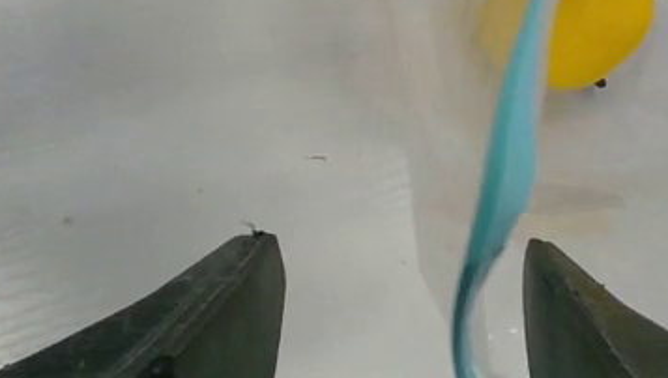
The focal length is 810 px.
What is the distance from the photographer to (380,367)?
336mm

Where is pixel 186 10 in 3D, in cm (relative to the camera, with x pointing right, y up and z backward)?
(-4.8, 5.9, -27.3)

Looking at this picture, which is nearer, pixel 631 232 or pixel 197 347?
pixel 197 347

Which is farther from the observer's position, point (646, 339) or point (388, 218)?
point (388, 218)

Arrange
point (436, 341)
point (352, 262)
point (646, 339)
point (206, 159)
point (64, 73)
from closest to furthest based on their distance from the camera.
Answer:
1. point (646, 339)
2. point (64, 73)
3. point (206, 159)
4. point (352, 262)
5. point (436, 341)

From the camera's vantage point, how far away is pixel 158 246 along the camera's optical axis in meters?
0.279

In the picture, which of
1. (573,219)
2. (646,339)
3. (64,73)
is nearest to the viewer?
(646,339)

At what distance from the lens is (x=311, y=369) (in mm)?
318

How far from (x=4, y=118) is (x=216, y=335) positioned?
0.170 m

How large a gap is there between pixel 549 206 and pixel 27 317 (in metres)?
0.227

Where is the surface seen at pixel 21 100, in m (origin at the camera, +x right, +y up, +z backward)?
(-0.092, 0.027, -0.251)

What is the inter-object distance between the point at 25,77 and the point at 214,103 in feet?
0.197

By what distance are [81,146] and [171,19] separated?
1.96 inches

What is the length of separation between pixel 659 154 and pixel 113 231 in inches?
11.18

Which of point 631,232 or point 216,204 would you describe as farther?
point 631,232

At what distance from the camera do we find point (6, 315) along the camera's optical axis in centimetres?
25.8

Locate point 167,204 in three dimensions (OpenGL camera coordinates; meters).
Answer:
(-0.055, -0.005, -0.279)

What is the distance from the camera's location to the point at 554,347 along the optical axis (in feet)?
0.344

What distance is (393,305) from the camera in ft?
1.101

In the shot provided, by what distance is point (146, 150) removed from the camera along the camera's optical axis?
0.273 m

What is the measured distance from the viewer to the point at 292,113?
0.298 meters

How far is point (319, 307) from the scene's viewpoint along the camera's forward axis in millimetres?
316

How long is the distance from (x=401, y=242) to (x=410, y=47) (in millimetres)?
79
